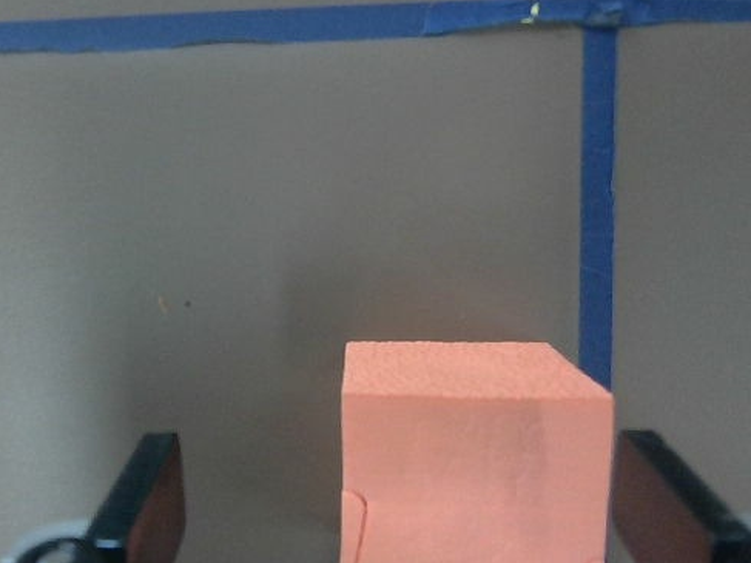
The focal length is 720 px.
How far sideways must you move the gripper to be aligned with the orange block?
18 millimetres right
what is distance of the orange block to the camera
[A] 158 millimetres
[B] 88 millimetres
A
Estimate the vertical offset, in the gripper frame, from the end-effector axis to the orange block.
2 millimetres up
